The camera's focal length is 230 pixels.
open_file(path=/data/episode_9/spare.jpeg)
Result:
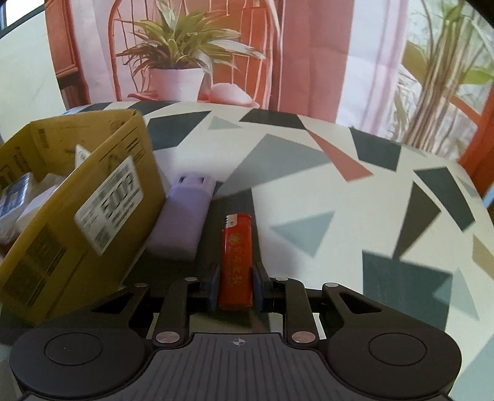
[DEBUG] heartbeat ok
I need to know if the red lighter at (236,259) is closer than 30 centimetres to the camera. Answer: Yes
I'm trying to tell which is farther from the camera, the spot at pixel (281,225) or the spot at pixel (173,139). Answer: The spot at pixel (173,139)
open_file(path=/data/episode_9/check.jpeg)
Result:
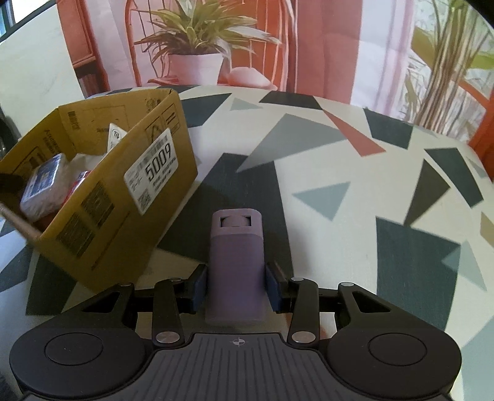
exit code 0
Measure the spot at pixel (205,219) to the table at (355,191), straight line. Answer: Roughly 16.0 centimetres
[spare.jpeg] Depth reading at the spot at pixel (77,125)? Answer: Roughly 17.1 centimetres
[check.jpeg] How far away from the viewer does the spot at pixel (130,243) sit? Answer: Roughly 15.8 centimetres
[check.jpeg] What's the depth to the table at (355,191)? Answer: Roughly 22.5 centimetres
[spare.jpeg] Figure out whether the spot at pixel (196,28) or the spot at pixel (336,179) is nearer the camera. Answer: The spot at pixel (336,179)
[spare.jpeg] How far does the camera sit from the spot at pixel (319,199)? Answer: Roughly 23.4 centimetres
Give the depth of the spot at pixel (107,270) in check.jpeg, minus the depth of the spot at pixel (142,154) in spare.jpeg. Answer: -2.2 centimetres
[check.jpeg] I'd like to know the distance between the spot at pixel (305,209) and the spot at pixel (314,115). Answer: Roughly 20.9 centimetres
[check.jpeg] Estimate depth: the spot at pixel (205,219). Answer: Roughly 21.5 centimetres
